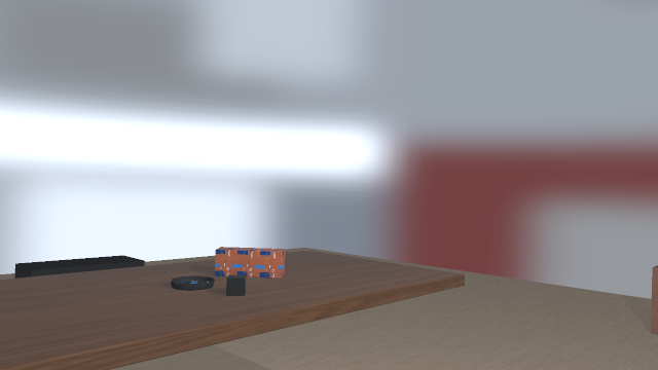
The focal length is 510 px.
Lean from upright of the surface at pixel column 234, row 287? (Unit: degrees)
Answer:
0°
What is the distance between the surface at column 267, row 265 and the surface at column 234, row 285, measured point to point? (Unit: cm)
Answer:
21 centimetres
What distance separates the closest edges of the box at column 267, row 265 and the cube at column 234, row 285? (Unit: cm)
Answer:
17 centimetres
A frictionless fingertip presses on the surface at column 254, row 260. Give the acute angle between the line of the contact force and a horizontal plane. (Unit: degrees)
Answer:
0°
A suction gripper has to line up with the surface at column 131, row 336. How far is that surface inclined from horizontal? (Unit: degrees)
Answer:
1°
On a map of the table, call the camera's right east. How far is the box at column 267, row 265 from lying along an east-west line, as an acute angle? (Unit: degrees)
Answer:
1°
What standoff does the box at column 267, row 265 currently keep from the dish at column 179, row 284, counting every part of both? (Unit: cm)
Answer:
8 centimetres
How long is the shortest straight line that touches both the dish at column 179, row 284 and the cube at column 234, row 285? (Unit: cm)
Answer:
5 centimetres
